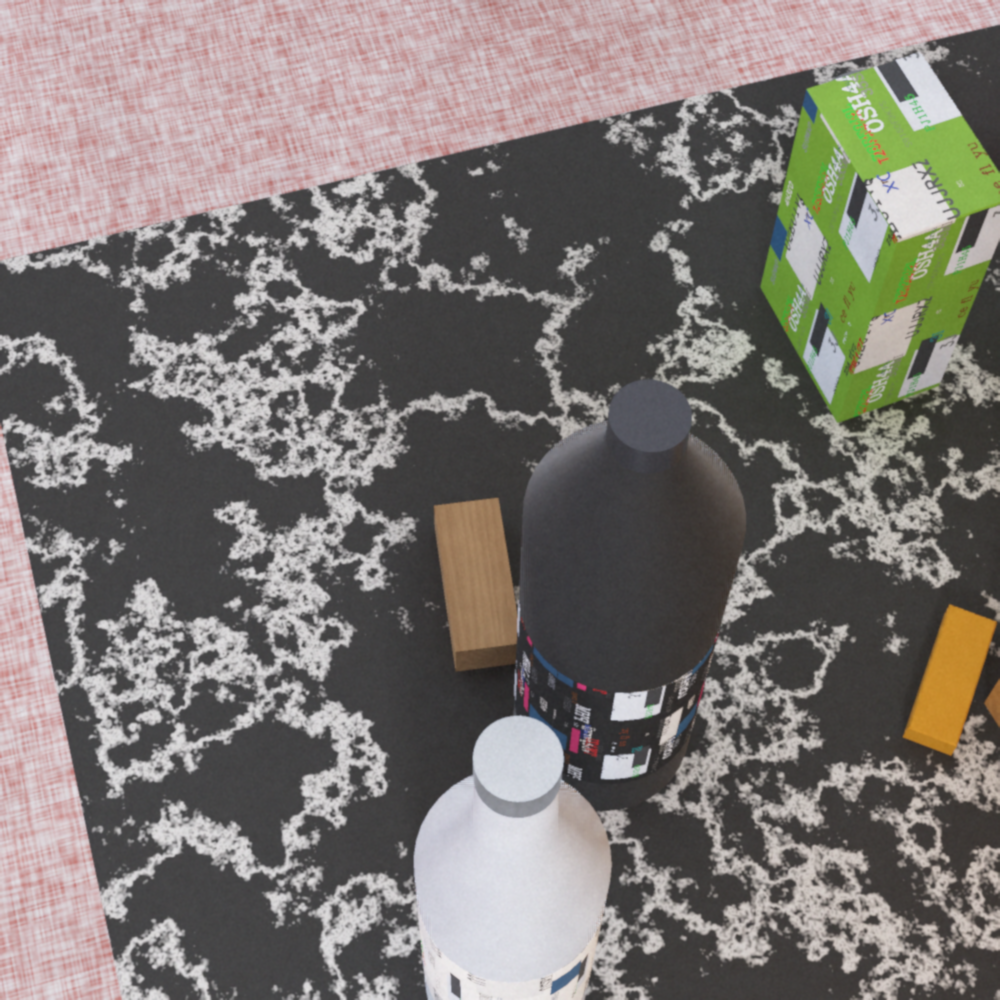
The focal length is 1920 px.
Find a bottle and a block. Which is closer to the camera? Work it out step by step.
Bottle: pixel (625, 592), depth ≈ 73.0 cm
Block: pixel (950, 680), depth ≈ 96.1 cm
Comparison: 73.0 < 96.1
Answer: bottle
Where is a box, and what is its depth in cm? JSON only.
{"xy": [881, 234], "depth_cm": 90.9}
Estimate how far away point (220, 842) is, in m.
0.934
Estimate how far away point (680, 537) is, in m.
0.720
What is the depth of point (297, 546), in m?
1.008
